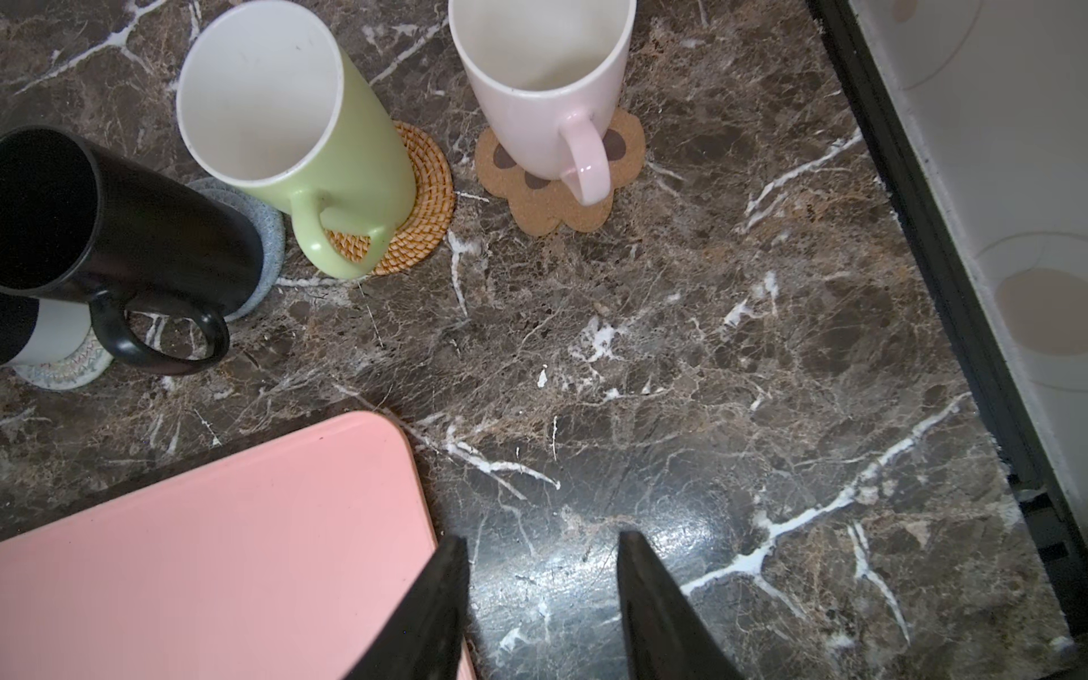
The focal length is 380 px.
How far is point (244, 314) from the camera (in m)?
0.28
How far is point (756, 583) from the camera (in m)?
0.24
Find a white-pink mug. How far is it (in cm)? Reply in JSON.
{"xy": [561, 95], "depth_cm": 16.0}
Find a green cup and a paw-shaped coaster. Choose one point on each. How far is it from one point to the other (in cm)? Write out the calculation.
Green cup: pixel (285, 123), depth ≈ 22.0 cm
Paw-shaped coaster: pixel (542, 202), depth ≈ 26.4 cm
Difference across the image ≈ 15.1 cm
Depth difference = 26.4 - 22.0 = 4.4 cm
Distance = sqrt(difference across the image^2 + depth difference^2) = sqrt(15.1^2 + 4.4^2) = 15.7 cm
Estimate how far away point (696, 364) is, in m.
0.25
